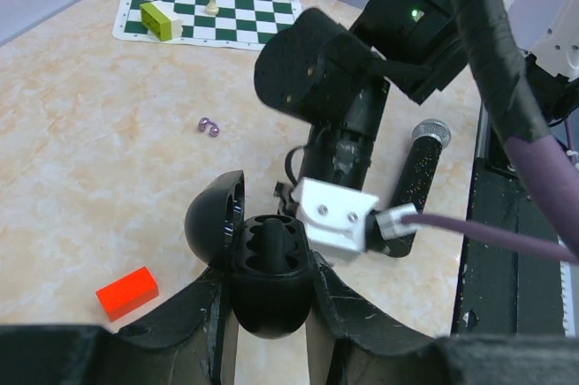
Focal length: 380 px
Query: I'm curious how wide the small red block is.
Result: 3.0 centimetres
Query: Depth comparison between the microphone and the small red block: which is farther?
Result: The microphone
